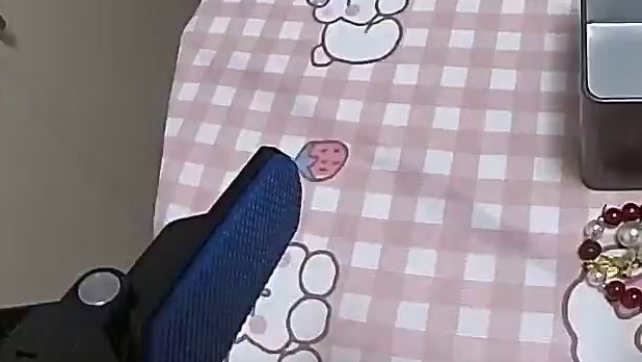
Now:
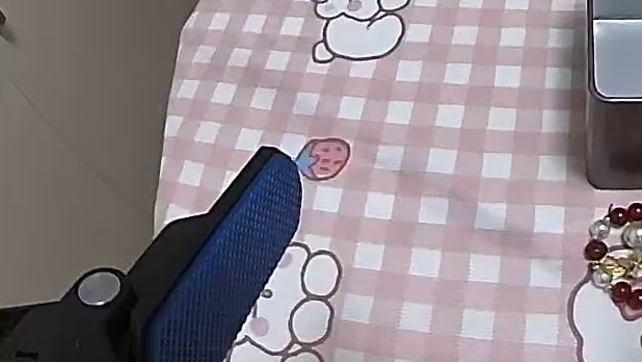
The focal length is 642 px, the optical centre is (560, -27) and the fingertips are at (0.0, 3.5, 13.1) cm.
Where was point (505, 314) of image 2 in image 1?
[501, 312]
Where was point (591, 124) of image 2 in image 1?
[585, 125]
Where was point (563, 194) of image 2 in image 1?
[558, 194]
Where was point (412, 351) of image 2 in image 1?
[409, 349]
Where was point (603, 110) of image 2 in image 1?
[597, 112]
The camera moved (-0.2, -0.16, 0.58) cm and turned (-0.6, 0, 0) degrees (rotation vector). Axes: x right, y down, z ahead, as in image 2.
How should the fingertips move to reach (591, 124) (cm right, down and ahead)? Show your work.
In image 1: (585, 125)
Lens distortion: small
With the camera's turn undone = (585, 125) rotated by (0.6, 0, 0) degrees = (585, 118)
Parallax in x = 585 − 591 = -6 px, too small to triangulate
Depth ≈ 22.8 cm
Right of the camera = (x − centre x) × depth ÷ focal length = (591 − 560) × 22.8 ÷ 642 = 1.1 cm
Down from the camera = (y − centre y) × depth ÷ focal length = (124 − (-27)) × 22.8 ÷ 642 = 5.4 cm
From the fingertips = (right, down, depth) − fingertips = (1.1, 5.4, 22.8) − (0.0, 3.5, 13.1) = (1.1, 1.9, 9.7) cm
Between the fingers? no
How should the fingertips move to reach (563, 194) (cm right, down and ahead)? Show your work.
In image 1: (558, 194)
Lens distortion: small
With the camera's turn undone = (558, 194) rotated by (0.6, 0, 0) degrees = (558, 187)
Parallax in y = 187 − 194 = -7 px, too small to triangulate
Depth ≈ 25.8 cm
Right of the camera ≈ 0.1 cm
Down from the camera ≈ 9.2 cm
From the fingertips = (right, down, depth) − fingertips = (0.1, 9.2, 25.8) − (0.0, 3.5, 13.1) = (0.1, 5.7, 12.7) cm
Between the fingers? no
